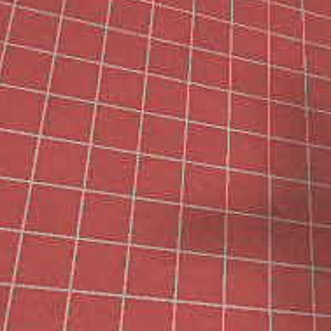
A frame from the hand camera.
The picture puts pixel column 309, row 193 at a depth of 14 inches.
The picture puts pixel column 172, row 40 at a depth of 15 inches.
The picture puts pixel column 307, row 62 at a depth of 16 inches.
The picture puts pixel column 153, row 39 at a depth of 14 inches.
The picture puts pixel column 60, row 156 at a depth of 12 inches.
The picture puts pixel column 149, row 219 at a depth of 12 inches.
